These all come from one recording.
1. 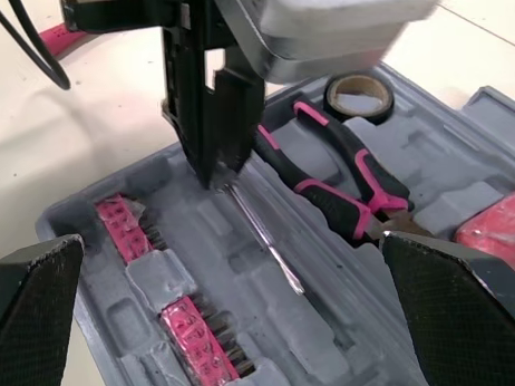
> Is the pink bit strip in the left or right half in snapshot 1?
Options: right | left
left
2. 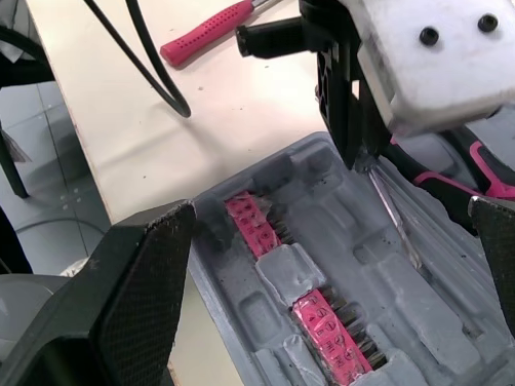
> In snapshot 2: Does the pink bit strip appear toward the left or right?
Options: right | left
right
